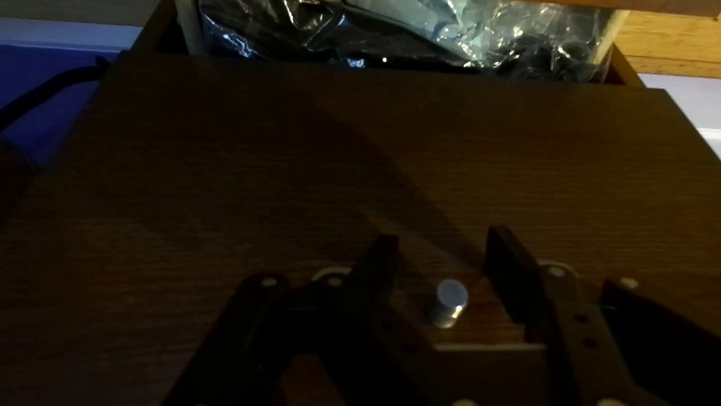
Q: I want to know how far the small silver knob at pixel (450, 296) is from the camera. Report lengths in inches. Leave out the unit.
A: 5.7
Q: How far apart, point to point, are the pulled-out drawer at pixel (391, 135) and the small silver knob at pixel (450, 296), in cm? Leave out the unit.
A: 10.5
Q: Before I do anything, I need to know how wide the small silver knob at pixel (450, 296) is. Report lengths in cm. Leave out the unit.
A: 1.1
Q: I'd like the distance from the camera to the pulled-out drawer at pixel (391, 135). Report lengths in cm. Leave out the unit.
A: 22.2
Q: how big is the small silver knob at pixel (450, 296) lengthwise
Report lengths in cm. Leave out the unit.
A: 2.0
